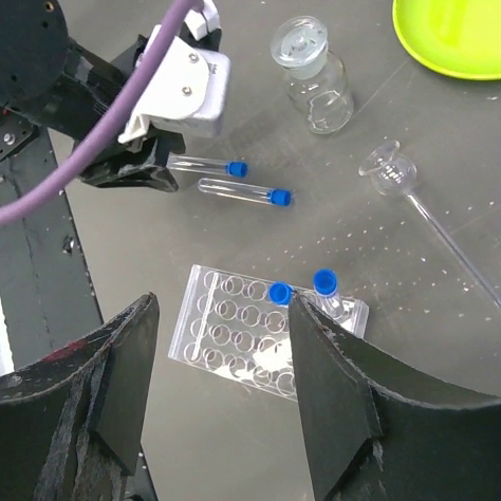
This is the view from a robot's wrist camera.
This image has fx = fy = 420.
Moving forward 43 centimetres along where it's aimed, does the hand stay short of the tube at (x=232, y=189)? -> no
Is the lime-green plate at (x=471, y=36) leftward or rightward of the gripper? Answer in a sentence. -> To line up with the lime-green plate at (x=471, y=36), the gripper must shift right.
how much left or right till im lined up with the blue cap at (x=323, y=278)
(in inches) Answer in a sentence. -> Compared with the fingertips, the blue cap at (x=323, y=278) sits off to the side by 2.1 inches right.
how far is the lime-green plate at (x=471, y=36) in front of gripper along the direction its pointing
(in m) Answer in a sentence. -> Depth-wise, along the approach, the lime-green plate at (x=471, y=36) lies in front of the fingers by 0.243 metres.
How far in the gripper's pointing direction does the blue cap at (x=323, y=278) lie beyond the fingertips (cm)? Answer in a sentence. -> The gripper's remaining advance to be level with the blue cap at (x=323, y=278) is 5.6 centimetres.
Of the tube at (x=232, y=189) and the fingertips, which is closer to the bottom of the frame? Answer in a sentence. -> The fingertips are closer to the bottom edge than the tube at (x=232, y=189).
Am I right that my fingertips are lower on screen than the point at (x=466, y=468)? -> No.
